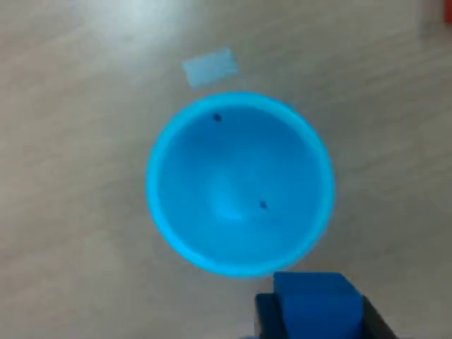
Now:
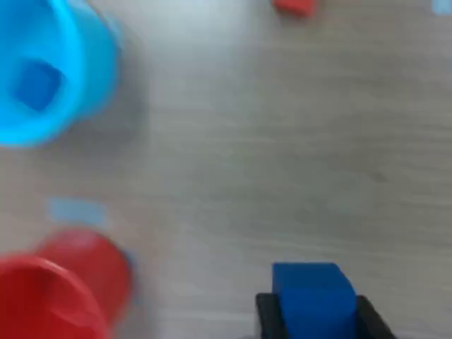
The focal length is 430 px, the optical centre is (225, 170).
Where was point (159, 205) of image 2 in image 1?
[389, 259]
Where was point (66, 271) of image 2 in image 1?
out of view
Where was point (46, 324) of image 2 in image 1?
out of view
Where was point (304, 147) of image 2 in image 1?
out of view
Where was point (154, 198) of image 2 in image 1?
[382, 255]
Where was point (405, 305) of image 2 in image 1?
out of view
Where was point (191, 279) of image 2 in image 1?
[445, 316]
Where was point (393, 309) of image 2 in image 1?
out of view
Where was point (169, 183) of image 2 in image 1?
[393, 235]
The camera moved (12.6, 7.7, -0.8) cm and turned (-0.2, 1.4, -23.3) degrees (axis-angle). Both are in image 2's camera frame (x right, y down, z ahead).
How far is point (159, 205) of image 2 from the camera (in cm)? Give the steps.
In image 1: (389, 259)
Lens distortion: small
Without the rotation = (389, 259) rotated by (0.2, -1.4, 23.3) degrees = (330, 312)
Parallax in x = 330 - 159 = 171 px
Pixels from centre = 330 - 225 = 105 px
Depth = (focal length * move right - pixels from centre * move ahead) / parallax = (430 * 12.6 - 105 * (-0.8)) / 171 = (5418 - (-84)) / 171 = 5502 / 171 = 32.2 cm
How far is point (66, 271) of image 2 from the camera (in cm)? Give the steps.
In image 1: out of view, so can't triangulate
Estimated depth: about 26.6 cm
